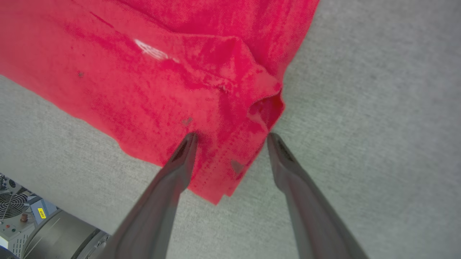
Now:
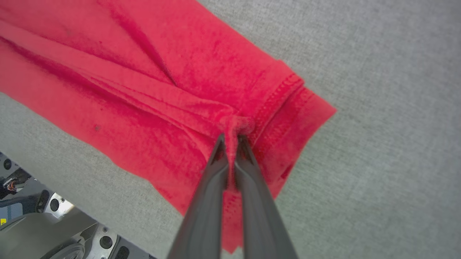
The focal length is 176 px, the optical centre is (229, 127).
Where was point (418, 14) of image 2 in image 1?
[425, 76]
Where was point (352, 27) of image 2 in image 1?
[342, 99]
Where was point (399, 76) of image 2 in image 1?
[385, 149]
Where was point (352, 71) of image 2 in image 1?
[335, 146]
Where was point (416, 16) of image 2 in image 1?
[421, 79]
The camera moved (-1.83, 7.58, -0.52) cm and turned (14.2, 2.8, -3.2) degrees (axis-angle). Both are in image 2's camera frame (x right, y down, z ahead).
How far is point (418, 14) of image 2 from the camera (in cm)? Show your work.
Same point in image 1: (425, 76)
Lens distortion: too large to triangulate
Depth ~ 10.5 cm
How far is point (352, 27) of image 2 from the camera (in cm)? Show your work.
Same point in image 1: (342, 99)
Lens distortion: small
With the camera's turn undone = (342, 99) rotated by (-14.2, -2.8, 3.2) degrees = (330, 149)
Shift in y = 149 - 27 = 122 px
Pixels from centre = 149 - 127 = 22 px
Depth = (focal length * move down - pixels from centre * move ahead) / shift = (176 * 7.58 - 22 * (-0.52)) / 122 = (1334.08 - (-11.44)) / 122 = 1345.52 / 122 = 11.0 cm
